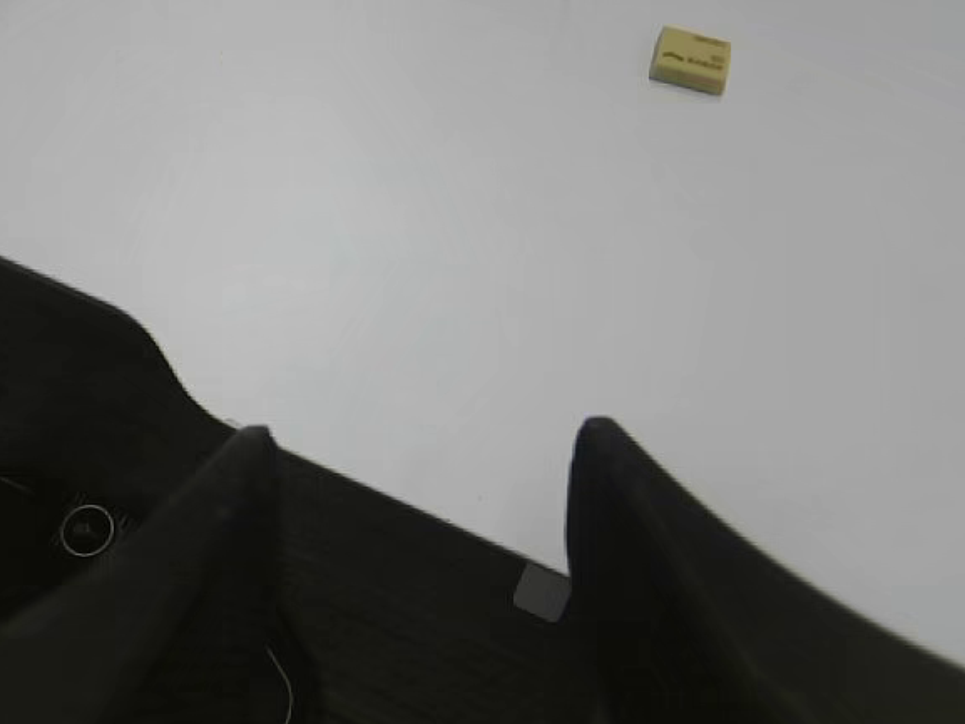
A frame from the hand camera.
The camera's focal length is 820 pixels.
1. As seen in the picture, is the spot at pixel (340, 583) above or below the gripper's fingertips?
below
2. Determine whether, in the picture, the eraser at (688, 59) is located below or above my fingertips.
above
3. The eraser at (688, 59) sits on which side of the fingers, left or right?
right
